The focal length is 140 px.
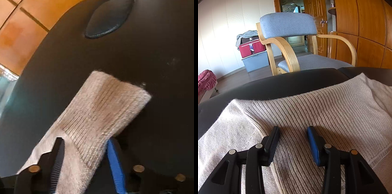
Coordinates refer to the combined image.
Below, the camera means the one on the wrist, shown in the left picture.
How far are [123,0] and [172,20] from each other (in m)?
0.158

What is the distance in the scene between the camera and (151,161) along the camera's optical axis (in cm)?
11.2

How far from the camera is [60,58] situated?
29.9cm

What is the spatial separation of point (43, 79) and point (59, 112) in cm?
12.0

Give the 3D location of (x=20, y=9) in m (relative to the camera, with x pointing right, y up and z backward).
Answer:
(-0.361, 0.439, -0.530)

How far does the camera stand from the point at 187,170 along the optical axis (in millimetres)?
90

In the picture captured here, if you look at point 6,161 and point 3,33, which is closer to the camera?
point 6,161

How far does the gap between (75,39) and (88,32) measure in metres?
0.040

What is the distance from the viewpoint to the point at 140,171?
0.228 ft

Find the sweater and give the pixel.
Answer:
(104, 112)

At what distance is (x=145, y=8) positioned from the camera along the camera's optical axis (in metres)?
0.229

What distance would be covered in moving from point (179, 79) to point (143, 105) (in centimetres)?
5.0

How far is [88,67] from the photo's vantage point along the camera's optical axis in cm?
22.8

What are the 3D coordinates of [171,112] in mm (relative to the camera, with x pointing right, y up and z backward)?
(73, -14, -126)

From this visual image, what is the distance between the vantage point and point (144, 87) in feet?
0.511

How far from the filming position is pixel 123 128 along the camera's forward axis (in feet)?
0.471

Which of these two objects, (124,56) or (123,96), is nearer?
(123,96)

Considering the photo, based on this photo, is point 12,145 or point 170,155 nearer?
point 170,155
